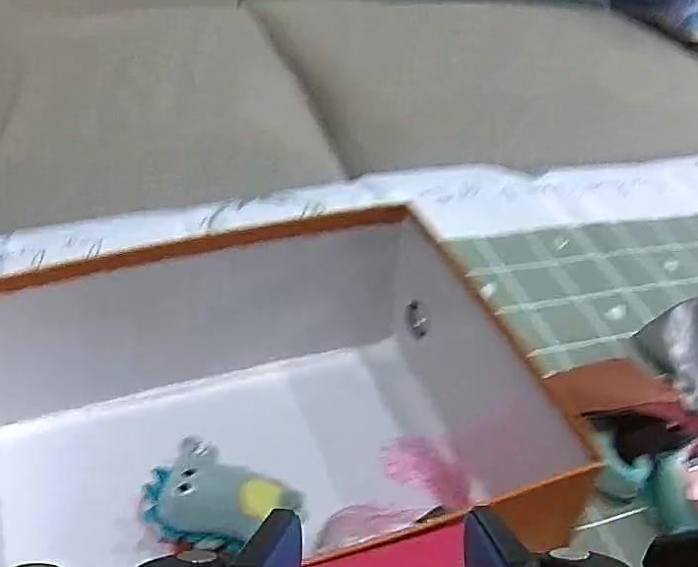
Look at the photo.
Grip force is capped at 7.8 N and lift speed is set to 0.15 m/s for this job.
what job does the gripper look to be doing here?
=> It seems to be moving soft items into or out of an open box.
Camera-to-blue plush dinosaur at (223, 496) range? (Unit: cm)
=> 35.2 cm
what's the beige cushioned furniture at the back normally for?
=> Sitting or lounging
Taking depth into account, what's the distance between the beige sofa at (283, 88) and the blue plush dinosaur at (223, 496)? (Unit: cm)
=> 59.3 cm
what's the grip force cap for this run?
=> 7.8 N
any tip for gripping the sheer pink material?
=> Pinch lightly, avoid snagging it
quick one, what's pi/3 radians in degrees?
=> 60 degrees
